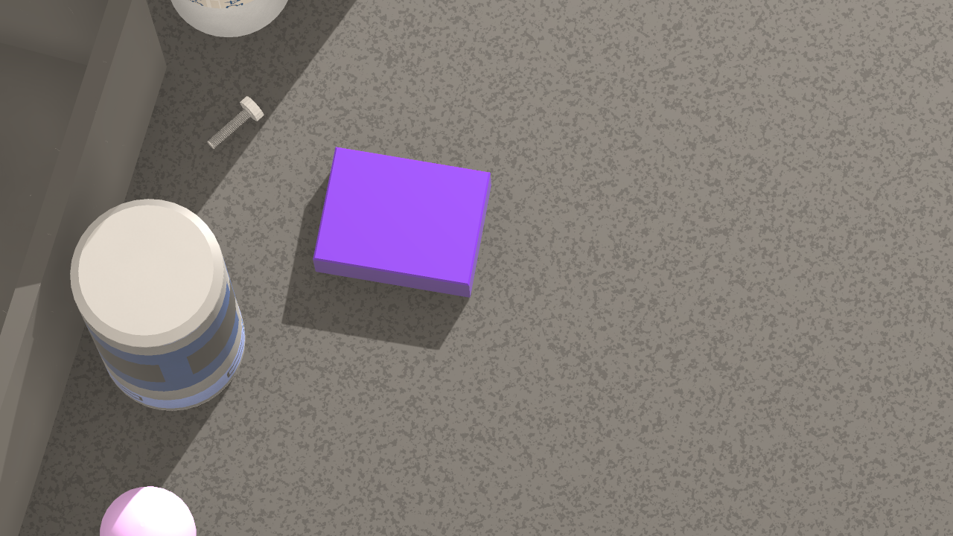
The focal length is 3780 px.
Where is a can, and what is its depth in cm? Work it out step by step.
Pixel: (158, 304)
Endpoints: (92, 336), (227, 273)
Size in pixels = √((227 − 92)² + (336 − 273)²) = 149 px
True size ≈ 6.4 cm
Depth = focal length × true size / size in pixels = 3780 × 6.4 / 149 = 162.4 cm
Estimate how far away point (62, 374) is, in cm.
171.7
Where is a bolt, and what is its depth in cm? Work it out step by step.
Pixel: (237, 120)
Endpoints: (212, 147), (256, 104)
Size in pixels = √((256 − 212)² + (147 − 104)²) = 62 px
True size ≈ 2.9 cm
Depth = focal length × true size / size in pixels = 3780 × 2.9 / 62 = 176.8 cm
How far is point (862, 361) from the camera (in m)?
1.725
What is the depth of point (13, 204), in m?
1.752
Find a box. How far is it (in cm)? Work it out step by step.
Pixel: (402, 222)
Endpoints: (323, 208), (480, 235)
Size in pixels = √((480 − 323)² + (235 − 208)²) = 159 px
True size ≈ 7.3 cm
Depth = focal length × true size / size in pixels = 3780 × 7.3 / 159 = 173.5 cm
